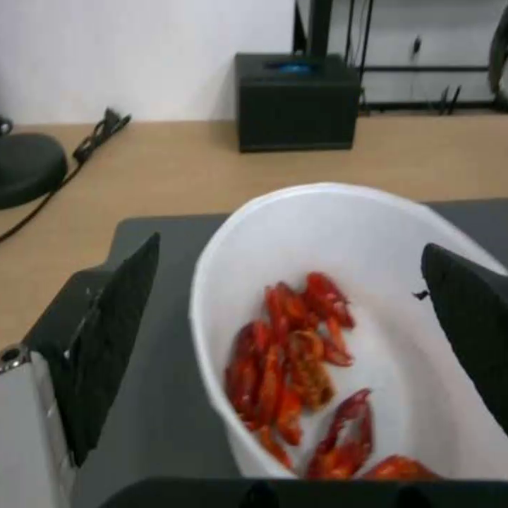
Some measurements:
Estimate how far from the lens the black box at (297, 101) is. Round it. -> 56 cm
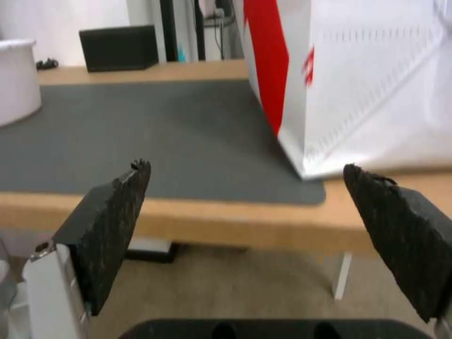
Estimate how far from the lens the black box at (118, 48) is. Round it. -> 72 cm
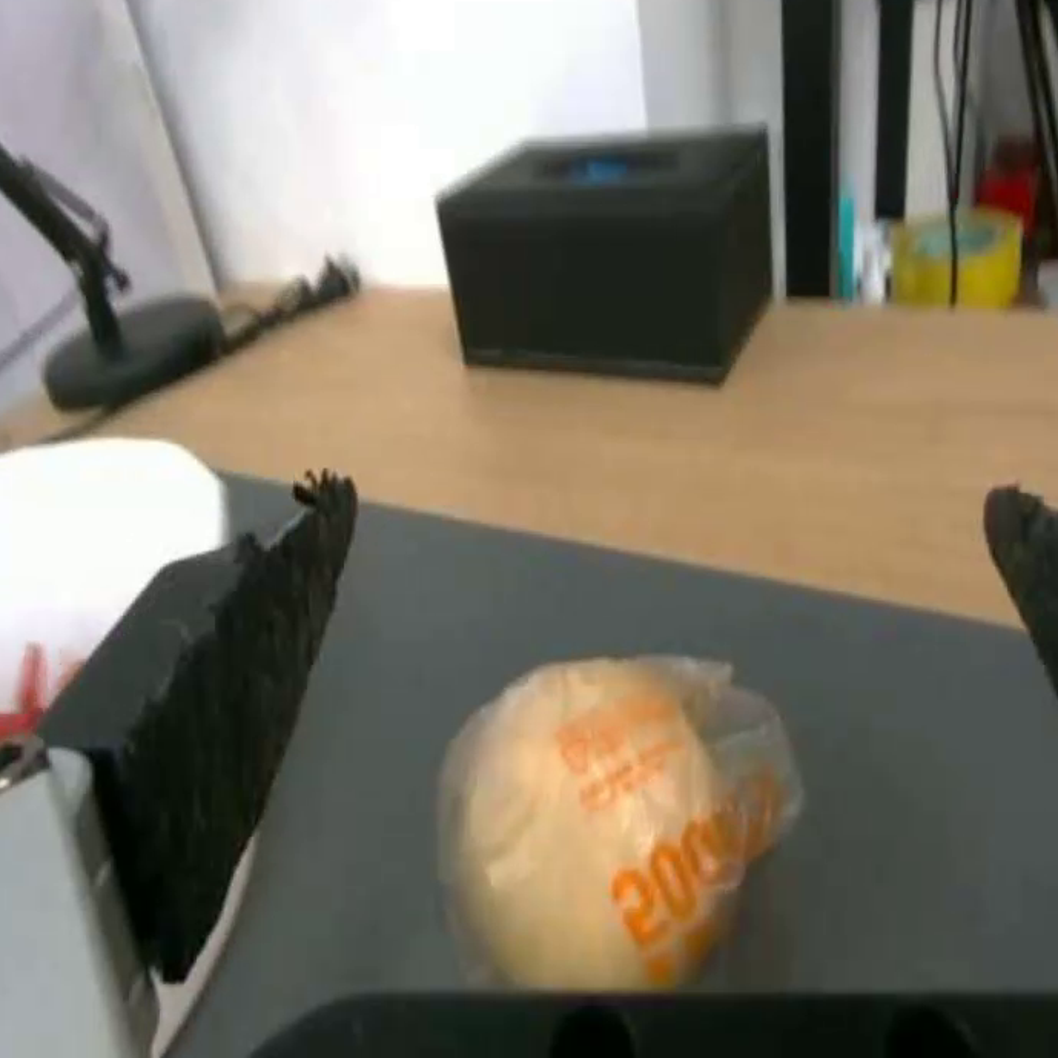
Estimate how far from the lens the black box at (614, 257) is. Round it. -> 47 cm
